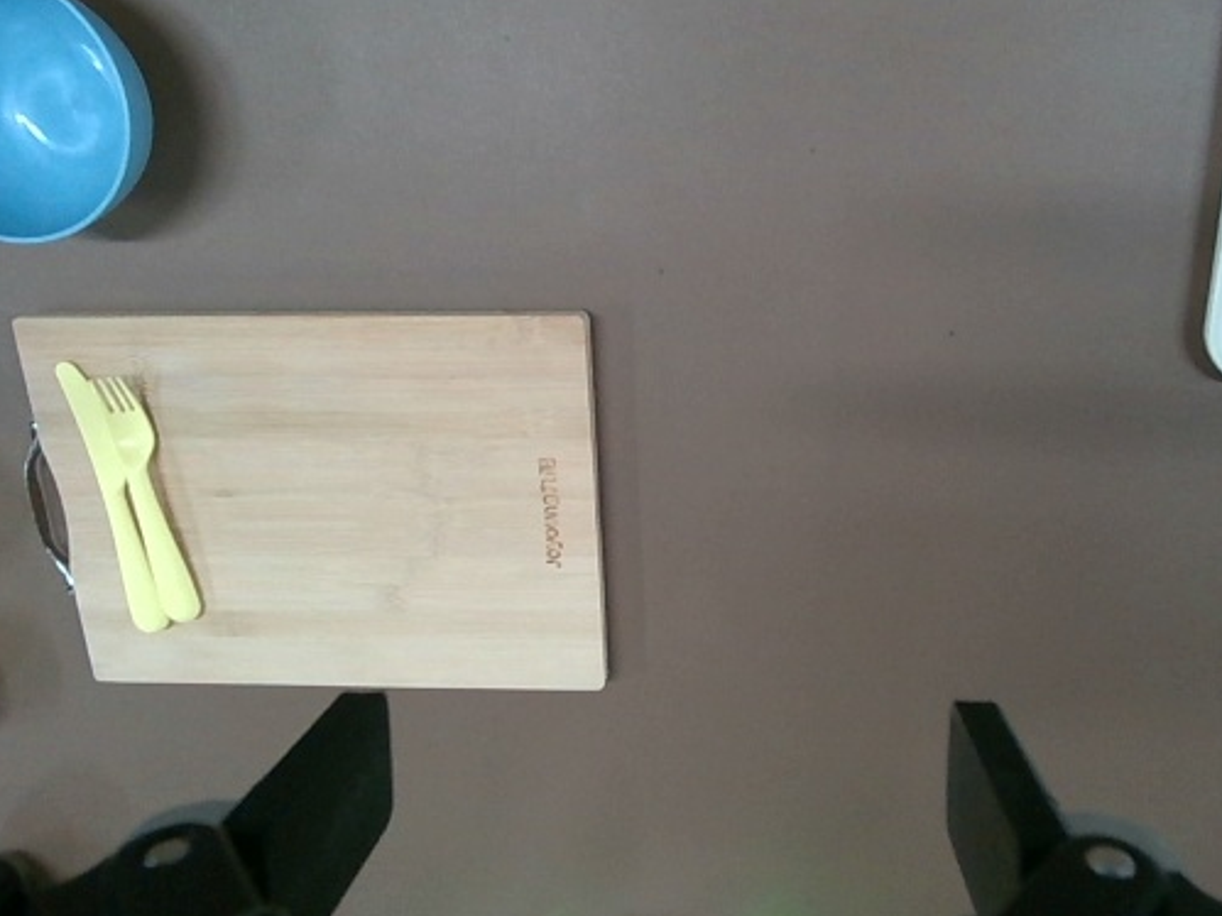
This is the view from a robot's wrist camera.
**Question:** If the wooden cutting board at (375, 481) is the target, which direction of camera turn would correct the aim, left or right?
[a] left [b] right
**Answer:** [a]

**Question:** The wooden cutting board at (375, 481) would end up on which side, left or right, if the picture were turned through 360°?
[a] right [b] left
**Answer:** [b]

